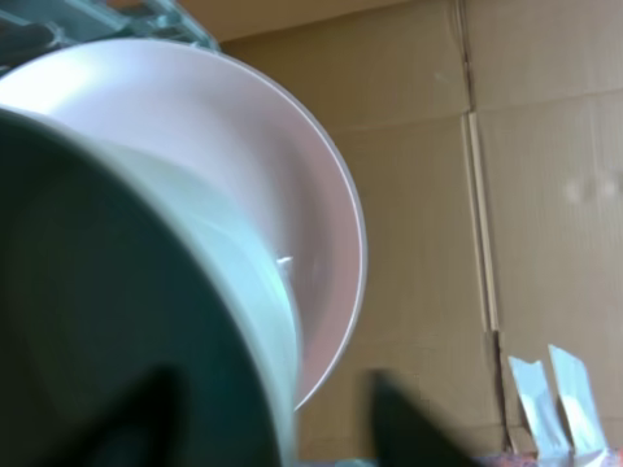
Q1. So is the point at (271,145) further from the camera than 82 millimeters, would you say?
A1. yes

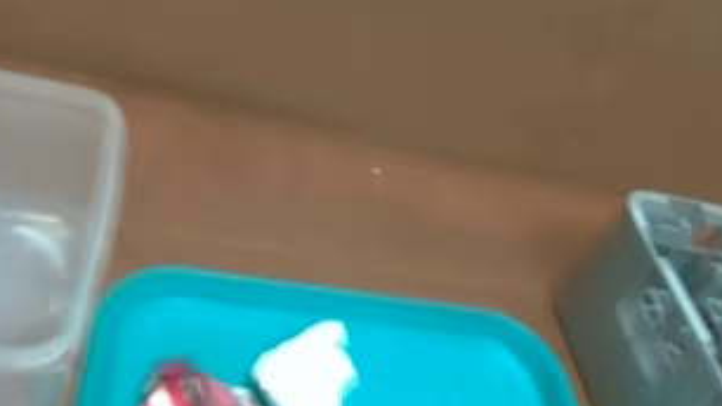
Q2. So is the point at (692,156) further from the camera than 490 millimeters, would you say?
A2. yes

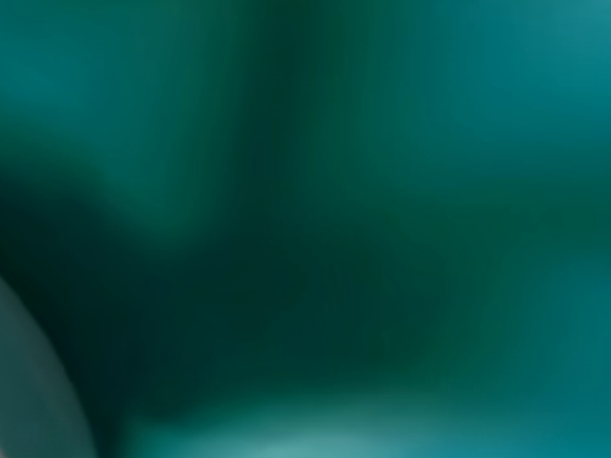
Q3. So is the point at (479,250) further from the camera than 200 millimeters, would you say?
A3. no

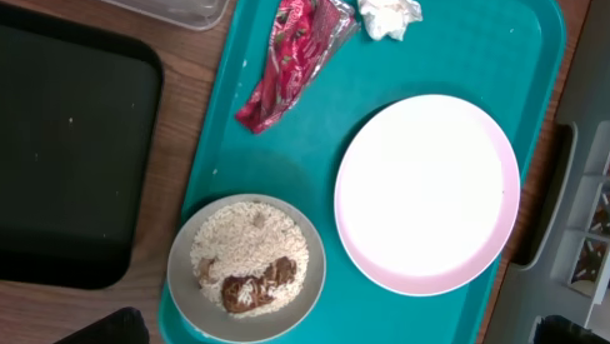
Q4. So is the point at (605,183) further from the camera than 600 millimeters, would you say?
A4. no

